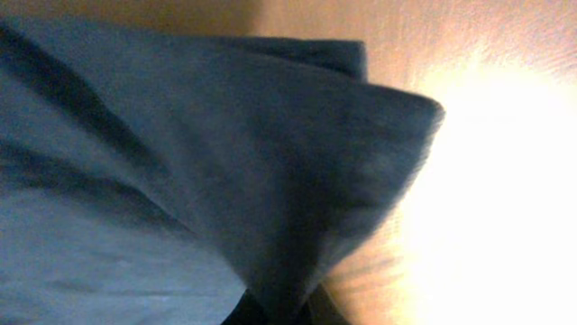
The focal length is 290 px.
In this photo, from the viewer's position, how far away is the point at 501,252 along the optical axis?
144 mm

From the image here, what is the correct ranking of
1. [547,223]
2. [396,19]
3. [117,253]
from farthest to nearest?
[117,253], [547,223], [396,19]

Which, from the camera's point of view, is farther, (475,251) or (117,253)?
(117,253)

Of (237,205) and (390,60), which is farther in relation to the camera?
(237,205)

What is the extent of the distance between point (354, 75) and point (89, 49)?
0.115 meters

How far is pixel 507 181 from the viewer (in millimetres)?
132

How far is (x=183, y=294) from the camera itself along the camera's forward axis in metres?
0.180

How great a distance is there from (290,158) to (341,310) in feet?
0.327

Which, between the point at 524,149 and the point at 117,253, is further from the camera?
the point at 117,253

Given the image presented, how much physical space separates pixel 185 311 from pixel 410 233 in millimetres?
148

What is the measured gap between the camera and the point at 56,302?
0.644 feet

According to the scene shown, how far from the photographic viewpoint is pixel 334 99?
12.3cm

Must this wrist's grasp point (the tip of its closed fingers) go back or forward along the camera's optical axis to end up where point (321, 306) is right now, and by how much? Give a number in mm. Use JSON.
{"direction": "back", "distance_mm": 35}

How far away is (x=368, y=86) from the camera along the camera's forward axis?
12.0 cm

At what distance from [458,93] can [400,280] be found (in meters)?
0.100

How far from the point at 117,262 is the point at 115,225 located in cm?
2.8

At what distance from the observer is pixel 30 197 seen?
162 millimetres

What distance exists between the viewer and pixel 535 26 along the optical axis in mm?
109

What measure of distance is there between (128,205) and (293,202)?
0.090 meters

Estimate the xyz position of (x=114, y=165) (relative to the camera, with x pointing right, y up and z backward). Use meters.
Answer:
(-0.087, -0.002, -0.147)

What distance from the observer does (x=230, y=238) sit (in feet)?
0.516

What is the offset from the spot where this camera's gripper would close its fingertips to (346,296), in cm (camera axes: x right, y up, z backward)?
(3.5, -4.2, -7.1)

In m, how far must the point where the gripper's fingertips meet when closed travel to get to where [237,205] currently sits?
0.059

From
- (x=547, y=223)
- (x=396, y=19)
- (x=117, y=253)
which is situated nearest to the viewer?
(x=396, y=19)

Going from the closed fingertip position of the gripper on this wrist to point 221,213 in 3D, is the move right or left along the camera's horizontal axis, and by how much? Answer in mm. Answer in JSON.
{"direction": "left", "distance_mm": 33}

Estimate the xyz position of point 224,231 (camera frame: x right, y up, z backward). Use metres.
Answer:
(-0.032, -0.037, -0.156)

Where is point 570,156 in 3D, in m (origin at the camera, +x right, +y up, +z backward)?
(0.122, 0.002, -0.125)
